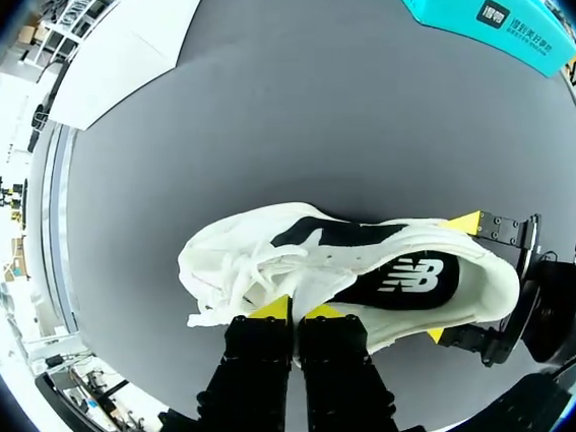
1. Need depth of the spot at pixel (363, 42) from the camera.
The distance from the camera to the spot at pixel (363, 42) comes out to 20.1 cm.
2. Need depth of the spot at pixel (256, 226) from the camera.
The distance from the camera to the spot at pixel (256, 226) comes out to 16.6 cm.
3. Need depth of the spot at pixel (202, 337) from the camera.
The distance from the camera to the spot at pixel (202, 337) comes out to 24.8 cm.
4. Need depth of the spot at pixel (213, 161) from the camera.
The distance from the camera to the spot at pixel (213, 161) comes out to 24.3 cm.
5. Need depth of the spot at pixel (433, 88) from the camera.
The distance from the camera to the spot at pixel (433, 88) comes out to 18.2 cm.
6. Need depth of the spot at pixel (433, 54) from the camera.
The distance from the camera to the spot at pixel (433, 54) comes out to 17.8 cm.
7. Length of the straight line joining the spot at pixel (213, 161) and the spot at pixel (363, 42)?
Going straight from the spot at pixel (213, 161) to the spot at pixel (363, 42) covers 25.1 cm.
